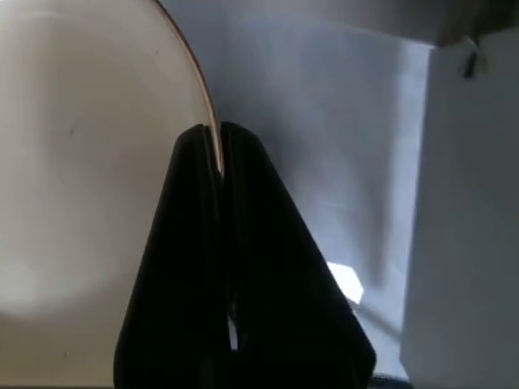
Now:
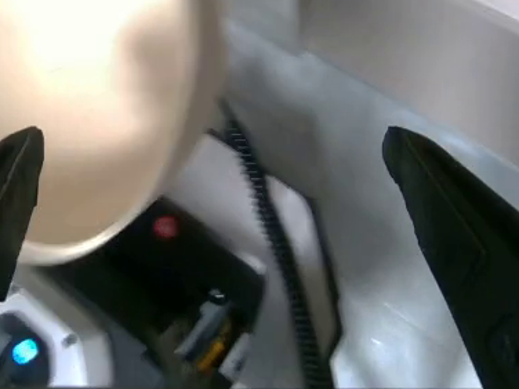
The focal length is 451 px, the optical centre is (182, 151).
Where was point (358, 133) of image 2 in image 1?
[223, 54]
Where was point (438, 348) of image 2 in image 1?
[364, 225]
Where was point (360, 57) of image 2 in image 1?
out of view
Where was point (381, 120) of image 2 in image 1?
[241, 33]
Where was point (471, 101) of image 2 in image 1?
out of view
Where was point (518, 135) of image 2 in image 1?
[359, 6]
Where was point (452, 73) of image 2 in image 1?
out of view
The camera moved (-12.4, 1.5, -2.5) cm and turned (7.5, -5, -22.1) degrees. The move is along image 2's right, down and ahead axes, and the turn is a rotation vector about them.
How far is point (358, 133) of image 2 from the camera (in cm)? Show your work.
Match in image 1: (223, 54)
Lens distortion: small
With the camera's turn undone = (223, 54) rotated by (-7.5, 5, 22.1) degrees = (284, 142)
Shift in x = 284 - 358 = -74 px
Pixels from centre = 284 - 182 = 102 px
Depth = (focal length * move right - pixels from centre * move ahead) / shift = (451 * (-12.4) - 102 * (-2.5)) / (-74) = (-5592.4 - (-255)) / (-74) = -5337.4 / (-74) = 72.1 cm
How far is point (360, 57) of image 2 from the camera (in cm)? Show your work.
Match in image 1: out of view, so can't triangulate
Estimated depth ~ 62.6 cm
